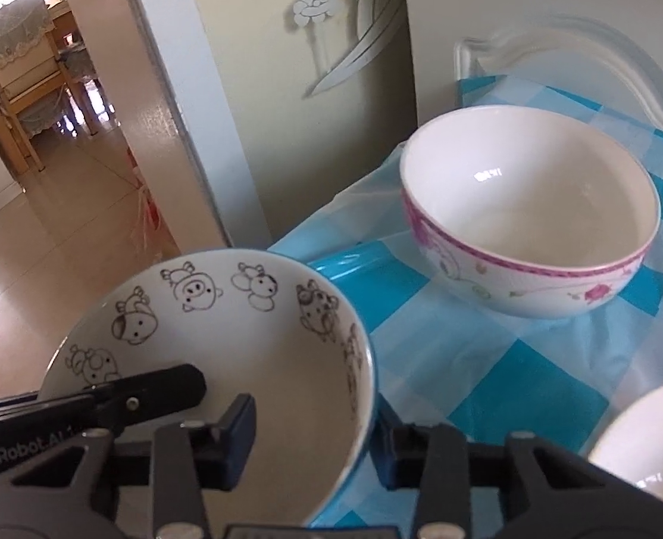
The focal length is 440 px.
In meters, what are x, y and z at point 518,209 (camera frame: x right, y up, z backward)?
(0.102, 0.033, -0.226)

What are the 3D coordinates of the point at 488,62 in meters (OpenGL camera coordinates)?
(0.158, 0.209, -0.393)

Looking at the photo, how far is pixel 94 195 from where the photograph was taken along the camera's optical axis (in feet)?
5.094

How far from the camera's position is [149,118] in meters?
0.427

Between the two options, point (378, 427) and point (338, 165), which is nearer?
point (378, 427)

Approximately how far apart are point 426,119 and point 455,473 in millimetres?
488

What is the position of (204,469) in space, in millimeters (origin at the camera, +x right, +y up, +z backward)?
(-27, -42, -85)

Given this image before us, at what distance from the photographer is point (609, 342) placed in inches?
7.01

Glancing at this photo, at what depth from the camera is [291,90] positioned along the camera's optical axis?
0.485 metres

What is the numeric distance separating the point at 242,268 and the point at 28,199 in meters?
2.077

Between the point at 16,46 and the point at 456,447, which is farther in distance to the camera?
the point at 16,46

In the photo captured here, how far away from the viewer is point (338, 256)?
233 mm

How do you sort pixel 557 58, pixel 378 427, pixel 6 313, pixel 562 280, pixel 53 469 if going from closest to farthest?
pixel 53 469 < pixel 378 427 < pixel 562 280 < pixel 557 58 < pixel 6 313

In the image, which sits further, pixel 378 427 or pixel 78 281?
pixel 78 281

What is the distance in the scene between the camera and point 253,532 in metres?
0.054

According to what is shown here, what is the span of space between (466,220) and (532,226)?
0.123ft

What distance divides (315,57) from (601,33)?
12.50 inches

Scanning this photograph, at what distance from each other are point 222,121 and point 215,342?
289 mm

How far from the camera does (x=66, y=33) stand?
1.714 metres

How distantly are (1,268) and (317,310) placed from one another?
5.656 feet

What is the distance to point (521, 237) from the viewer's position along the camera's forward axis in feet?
0.728

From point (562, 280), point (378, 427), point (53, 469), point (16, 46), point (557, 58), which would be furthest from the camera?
point (16, 46)

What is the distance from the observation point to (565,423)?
0.158 metres
